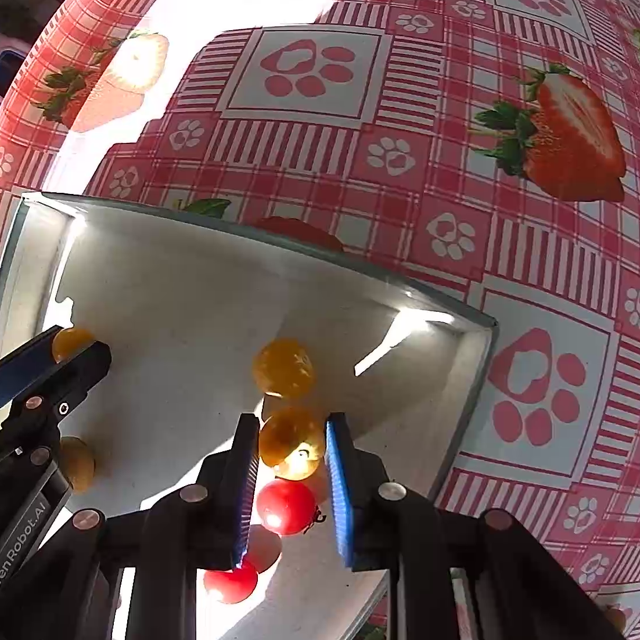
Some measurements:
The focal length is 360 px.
Input: If you slide a sheet of paper up over the printed photo from its bottom edge, which of the yellow-orange round fruit at (284, 373) or the red tomato at (287, 506) gets hidden first?
Output: the red tomato
Input: Measuring in pixels up from the bottom edge of the photo, is the yellow-orange round fruit at (284, 373) at a greater height than the red tomato at (287, 506)?
Output: yes
